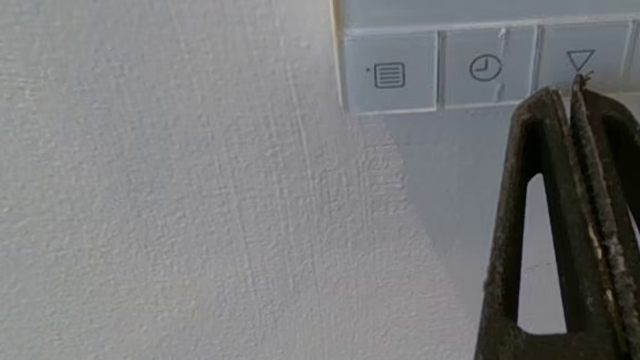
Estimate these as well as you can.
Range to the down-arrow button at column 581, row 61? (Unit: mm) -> 114 millimeters
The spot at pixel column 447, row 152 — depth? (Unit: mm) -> 147 millimeters
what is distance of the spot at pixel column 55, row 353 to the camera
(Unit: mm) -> 182 millimeters
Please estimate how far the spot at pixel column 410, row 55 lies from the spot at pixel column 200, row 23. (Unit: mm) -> 38 millimeters
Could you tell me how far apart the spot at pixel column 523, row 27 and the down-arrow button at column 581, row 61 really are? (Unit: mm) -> 13 millimeters
